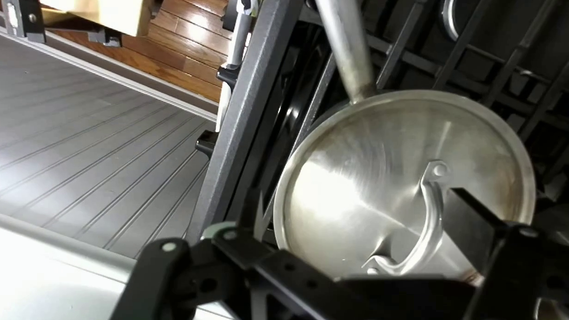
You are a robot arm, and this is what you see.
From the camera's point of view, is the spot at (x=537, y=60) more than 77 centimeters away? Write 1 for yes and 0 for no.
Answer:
0
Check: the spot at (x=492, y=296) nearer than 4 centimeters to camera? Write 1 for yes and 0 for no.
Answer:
0
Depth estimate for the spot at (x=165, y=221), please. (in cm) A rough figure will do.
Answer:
around 60 centimeters
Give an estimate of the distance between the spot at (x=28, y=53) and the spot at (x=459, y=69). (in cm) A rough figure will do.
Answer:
around 123 centimeters
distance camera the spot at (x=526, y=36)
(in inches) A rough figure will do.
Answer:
around 12 inches
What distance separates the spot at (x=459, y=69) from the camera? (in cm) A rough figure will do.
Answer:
around 33 centimeters
